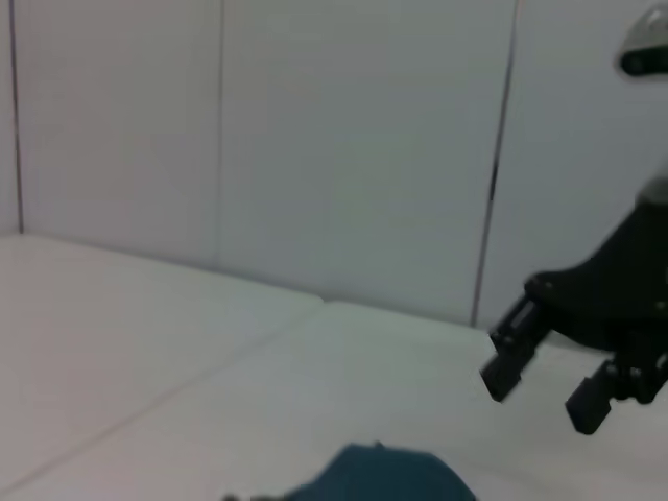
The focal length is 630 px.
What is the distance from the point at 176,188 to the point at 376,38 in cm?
37.1

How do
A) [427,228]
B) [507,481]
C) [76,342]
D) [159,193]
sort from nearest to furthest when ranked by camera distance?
[507,481] → [76,342] → [427,228] → [159,193]

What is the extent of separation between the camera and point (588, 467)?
19.94 inches

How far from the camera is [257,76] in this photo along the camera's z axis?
33.54 inches

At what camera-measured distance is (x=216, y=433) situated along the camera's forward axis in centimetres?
51.3

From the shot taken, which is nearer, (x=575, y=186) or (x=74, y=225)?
(x=575, y=186)

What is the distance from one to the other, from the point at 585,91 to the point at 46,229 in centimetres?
85.3

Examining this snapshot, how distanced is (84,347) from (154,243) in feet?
1.152

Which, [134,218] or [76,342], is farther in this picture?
[134,218]

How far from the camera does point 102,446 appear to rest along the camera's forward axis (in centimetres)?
48.6

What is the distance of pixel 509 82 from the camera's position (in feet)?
2.356

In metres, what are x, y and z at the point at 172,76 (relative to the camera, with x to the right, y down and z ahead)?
(-0.219, -0.253, 0.908)

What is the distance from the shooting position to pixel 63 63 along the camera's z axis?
0.985 m

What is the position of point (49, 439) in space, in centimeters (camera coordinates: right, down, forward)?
(-21.1, 14.1, 48.9)

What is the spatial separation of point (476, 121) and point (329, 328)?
0.298 meters

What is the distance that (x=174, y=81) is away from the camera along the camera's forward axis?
909mm

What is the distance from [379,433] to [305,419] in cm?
6.4

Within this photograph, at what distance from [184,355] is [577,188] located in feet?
1.526

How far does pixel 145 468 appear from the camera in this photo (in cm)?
46.1

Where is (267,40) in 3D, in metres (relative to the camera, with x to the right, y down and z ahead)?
(-0.077, -0.280, 0.834)

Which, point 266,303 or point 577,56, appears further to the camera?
point 266,303

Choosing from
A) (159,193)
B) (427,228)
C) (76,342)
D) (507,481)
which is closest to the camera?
(507,481)

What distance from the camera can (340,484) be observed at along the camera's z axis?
433 millimetres
